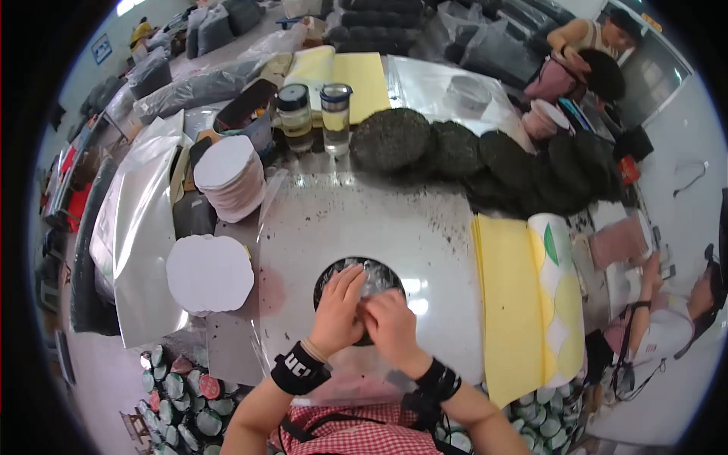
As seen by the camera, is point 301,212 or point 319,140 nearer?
point 301,212

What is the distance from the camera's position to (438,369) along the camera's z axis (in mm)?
341

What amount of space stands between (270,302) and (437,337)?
369 millimetres

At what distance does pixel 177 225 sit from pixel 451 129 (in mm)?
813

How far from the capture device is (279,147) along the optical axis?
579 mm

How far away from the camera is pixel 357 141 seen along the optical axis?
0.552 meters

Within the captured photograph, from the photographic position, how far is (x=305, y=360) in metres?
0.332

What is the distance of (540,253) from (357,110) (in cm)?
65.1

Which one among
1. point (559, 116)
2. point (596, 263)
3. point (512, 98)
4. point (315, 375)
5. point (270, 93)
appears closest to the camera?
point (315, 375)

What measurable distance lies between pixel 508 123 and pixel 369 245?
0.735 meters

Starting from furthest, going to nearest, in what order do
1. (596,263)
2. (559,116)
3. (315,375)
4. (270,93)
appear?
1. (559,116)
2. (596,263)
3. (270,93)
4. (315,375)

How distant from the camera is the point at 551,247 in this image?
1.710ft

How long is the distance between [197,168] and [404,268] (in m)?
0.521

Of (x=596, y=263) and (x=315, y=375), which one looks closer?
(x=315, y=375)

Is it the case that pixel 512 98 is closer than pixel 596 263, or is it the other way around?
pixel 596 263

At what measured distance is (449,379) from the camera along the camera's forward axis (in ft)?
1.096

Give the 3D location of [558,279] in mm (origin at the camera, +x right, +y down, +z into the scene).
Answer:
(473, 103, 498)

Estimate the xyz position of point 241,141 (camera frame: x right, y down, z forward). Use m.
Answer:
(-0.309, -0.215, 0.400)

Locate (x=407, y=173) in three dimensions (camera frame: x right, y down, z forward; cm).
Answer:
(5.3, -15.6, 51.6)

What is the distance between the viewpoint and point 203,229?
46.5 centimetres

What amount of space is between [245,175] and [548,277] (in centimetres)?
76.7

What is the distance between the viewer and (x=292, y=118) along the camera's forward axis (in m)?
0.423

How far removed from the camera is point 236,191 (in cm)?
40.7
